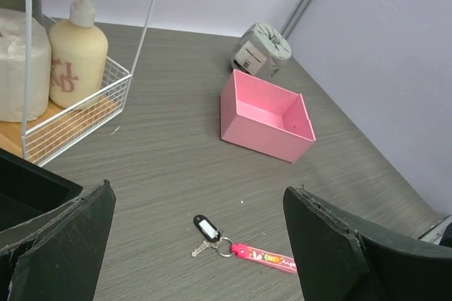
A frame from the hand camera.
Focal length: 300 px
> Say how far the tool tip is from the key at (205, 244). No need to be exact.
0.29 m
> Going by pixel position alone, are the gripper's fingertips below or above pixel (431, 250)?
above
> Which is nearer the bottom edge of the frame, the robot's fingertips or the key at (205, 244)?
the key at (205, 244)
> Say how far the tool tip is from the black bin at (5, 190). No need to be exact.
0.31 m
